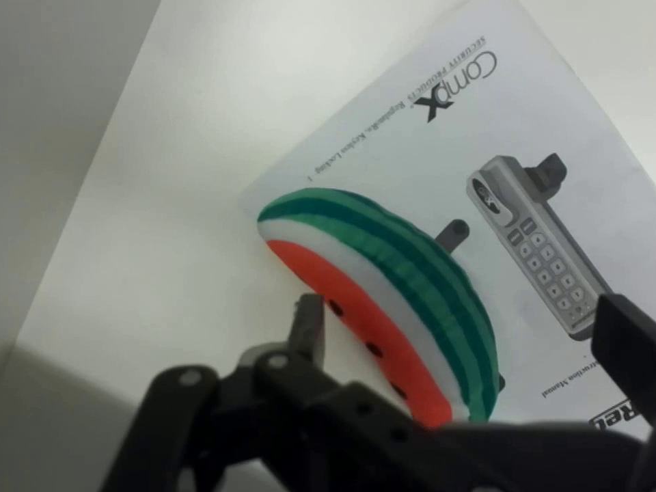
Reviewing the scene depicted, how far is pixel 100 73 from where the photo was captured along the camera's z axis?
21.8 centimetres

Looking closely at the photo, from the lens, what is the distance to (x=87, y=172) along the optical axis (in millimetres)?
247

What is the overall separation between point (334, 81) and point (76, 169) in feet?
0.409

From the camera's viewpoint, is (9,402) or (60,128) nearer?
(60,128)

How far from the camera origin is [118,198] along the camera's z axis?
24.7 centimetres

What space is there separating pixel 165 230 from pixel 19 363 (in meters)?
0.109

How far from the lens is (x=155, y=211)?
246mm

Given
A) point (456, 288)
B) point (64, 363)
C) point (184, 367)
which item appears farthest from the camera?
point (64, 363)

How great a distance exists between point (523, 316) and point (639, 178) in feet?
0.264

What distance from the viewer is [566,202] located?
0.720 feet

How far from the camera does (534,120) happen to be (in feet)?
0.705

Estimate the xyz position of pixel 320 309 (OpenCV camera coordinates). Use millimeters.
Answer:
(-2, 18, 146)

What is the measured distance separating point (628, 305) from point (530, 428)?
0.068 m

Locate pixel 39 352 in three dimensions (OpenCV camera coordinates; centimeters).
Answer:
(-14.8, 5.5, 26.9)

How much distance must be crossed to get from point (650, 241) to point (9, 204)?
0.272 metres

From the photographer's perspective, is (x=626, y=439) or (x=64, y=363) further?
(x=64, y=363)

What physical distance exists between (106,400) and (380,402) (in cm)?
22.1

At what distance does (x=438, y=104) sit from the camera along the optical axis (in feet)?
0.717

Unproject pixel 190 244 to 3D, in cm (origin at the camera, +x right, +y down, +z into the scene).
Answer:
(-6.6, 0.0, 24.7)

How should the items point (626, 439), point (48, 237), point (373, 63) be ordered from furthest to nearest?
point (48, 237)
point (373, 63)
point (626, 439)

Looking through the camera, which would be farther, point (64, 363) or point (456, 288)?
point (64, 363)

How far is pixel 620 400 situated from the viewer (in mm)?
234

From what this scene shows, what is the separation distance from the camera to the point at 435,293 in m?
0.188
